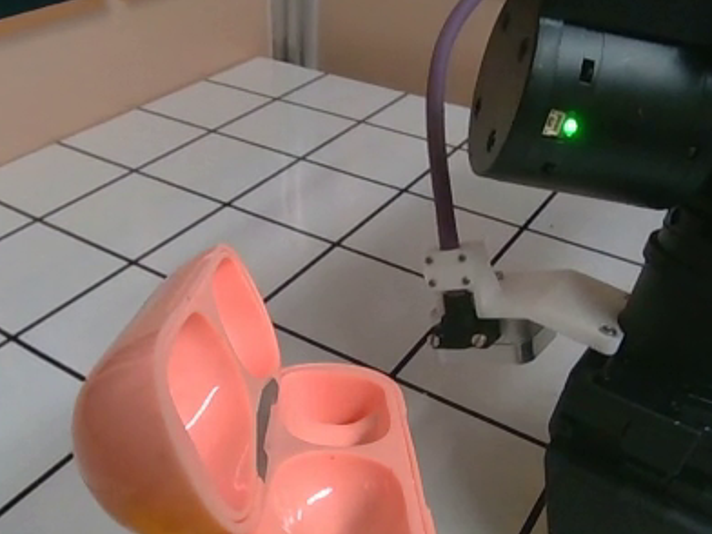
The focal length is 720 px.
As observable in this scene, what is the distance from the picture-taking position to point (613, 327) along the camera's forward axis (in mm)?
260

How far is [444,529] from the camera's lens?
31.6 cm

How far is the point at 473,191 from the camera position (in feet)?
1.937

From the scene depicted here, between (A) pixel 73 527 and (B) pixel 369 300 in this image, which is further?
(B) pixel 369 300

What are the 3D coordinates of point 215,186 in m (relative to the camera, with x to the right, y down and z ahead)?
(-0.114, -0.064, 0.578)

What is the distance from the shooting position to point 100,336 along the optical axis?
415 mm

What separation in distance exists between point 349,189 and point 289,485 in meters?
0.510

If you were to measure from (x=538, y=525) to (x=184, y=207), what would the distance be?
351mm

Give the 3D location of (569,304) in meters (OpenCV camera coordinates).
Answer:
(0.078, 0.014, 0.271)

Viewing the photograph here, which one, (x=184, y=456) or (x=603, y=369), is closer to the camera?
(x=184, y=456)

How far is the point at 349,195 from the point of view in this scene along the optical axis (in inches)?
22.66

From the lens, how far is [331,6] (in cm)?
84.7

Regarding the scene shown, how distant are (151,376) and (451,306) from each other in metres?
0.229

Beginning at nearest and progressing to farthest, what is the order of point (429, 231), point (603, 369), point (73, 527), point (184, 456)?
point (184, 456)
point (603, 369)
point (73, 527)
point (429, 231)

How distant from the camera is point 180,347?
7.7 cm

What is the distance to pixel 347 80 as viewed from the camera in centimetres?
79.5

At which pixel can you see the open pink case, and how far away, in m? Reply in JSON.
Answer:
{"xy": [307, 505], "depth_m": 0.081}

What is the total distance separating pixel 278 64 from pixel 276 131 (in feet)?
0.630
